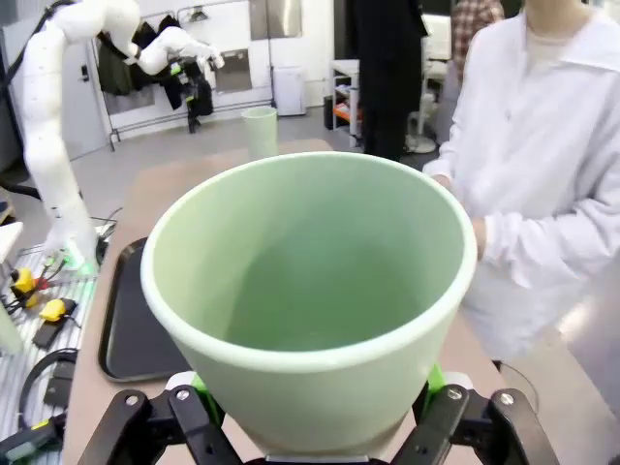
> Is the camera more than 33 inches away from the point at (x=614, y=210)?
no
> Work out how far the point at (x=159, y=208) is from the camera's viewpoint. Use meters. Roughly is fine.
approx. 0.78 meters
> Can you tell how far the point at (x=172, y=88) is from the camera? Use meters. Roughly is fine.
approx. 3.41 meters
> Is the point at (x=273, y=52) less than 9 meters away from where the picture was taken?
yes
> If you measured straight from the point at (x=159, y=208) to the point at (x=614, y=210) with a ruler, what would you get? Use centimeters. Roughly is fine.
approx. 92 centimeters
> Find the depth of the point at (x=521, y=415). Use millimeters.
approx. 78 millimeters
